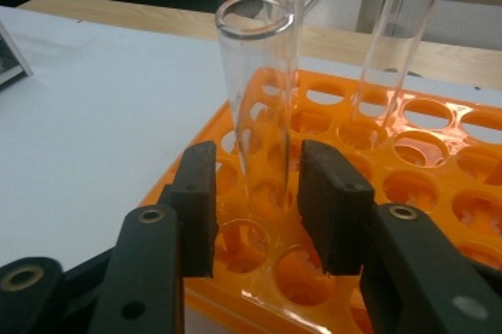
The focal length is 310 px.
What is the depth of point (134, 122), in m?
0.226
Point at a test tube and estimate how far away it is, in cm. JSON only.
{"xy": [400, 24], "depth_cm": 9.6}
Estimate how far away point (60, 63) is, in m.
0.295
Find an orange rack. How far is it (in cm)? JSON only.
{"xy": [445, 171], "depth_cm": 11.4}
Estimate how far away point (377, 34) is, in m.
0.103
